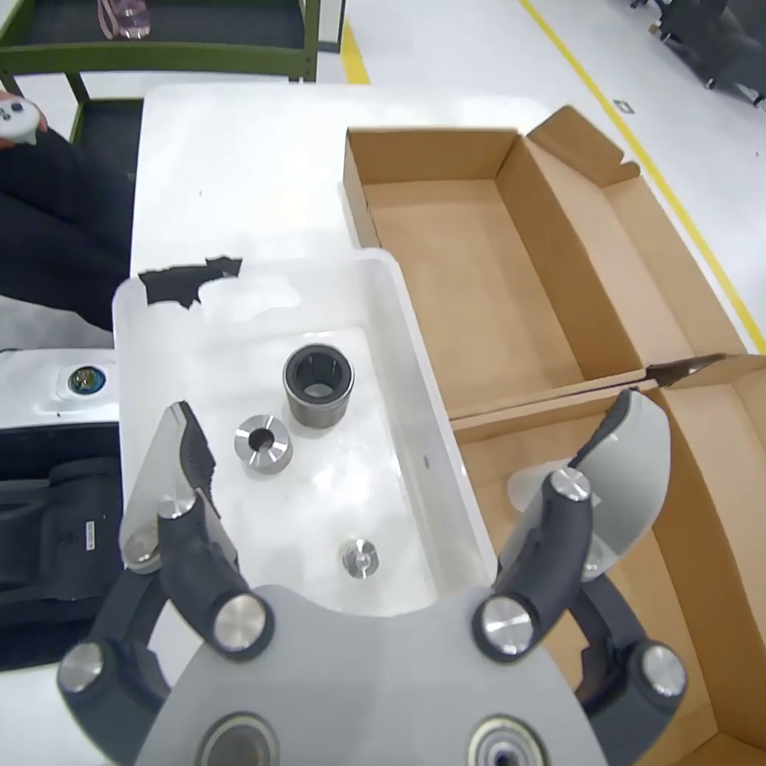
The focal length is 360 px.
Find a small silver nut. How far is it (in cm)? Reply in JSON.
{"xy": [362, 556], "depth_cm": 24.1}
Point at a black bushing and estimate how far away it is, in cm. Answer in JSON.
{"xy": [318, 383], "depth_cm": 29.9}
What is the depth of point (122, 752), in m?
0.053
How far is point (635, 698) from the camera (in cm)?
6.0
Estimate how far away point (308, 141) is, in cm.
44.4
